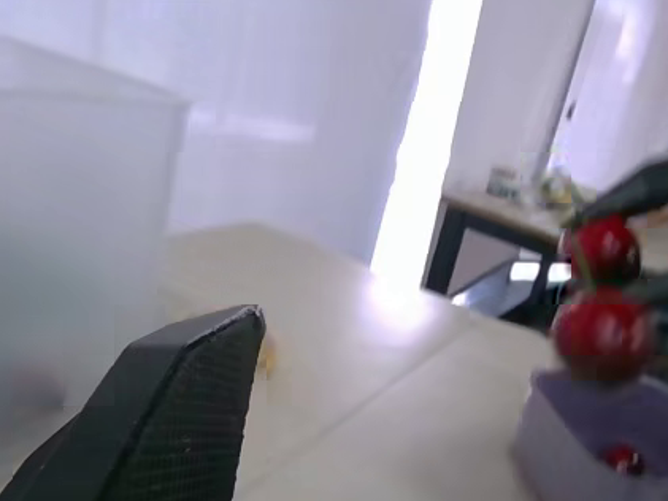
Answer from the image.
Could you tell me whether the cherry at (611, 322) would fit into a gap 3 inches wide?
yes

